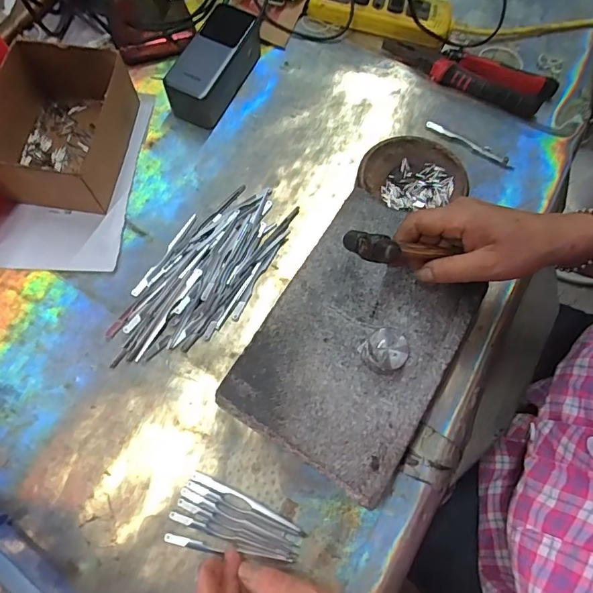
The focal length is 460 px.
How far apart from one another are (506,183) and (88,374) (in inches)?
19.01

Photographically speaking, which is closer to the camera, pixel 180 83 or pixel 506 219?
pixel 506 219

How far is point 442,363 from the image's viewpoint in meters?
0.388

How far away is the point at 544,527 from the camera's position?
0.991 feet

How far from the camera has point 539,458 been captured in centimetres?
34.4

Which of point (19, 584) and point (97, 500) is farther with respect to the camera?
point (97, 500)

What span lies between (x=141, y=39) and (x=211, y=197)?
20.8cm

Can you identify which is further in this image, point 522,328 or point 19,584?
point 522,328

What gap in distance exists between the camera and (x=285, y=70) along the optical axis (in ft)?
1.802

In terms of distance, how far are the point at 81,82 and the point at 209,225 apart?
0.210 metres

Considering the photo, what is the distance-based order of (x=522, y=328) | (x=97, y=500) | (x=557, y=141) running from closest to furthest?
1. (x=97, y=500)
2. (x=522, y=328)
3. (x=557, y=141)

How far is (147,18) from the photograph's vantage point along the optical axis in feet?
1.751

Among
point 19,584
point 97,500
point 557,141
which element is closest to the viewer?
point 19,584

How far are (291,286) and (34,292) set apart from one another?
25.5 cm

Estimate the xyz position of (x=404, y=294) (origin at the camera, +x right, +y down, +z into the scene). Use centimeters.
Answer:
(9.5, -0.1, 40.6)

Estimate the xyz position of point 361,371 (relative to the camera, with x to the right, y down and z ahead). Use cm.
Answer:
(5.5, 6.3, 38.3)

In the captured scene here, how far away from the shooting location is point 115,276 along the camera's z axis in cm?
45.6

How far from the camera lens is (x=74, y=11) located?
1.818 ft

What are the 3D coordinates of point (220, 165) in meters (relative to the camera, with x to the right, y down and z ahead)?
(-0.084, -0.144, 0.505)

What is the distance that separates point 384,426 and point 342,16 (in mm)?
506

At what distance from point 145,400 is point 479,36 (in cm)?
60.5

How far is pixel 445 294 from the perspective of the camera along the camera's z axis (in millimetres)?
406

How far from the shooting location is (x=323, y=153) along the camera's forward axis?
1.699ft
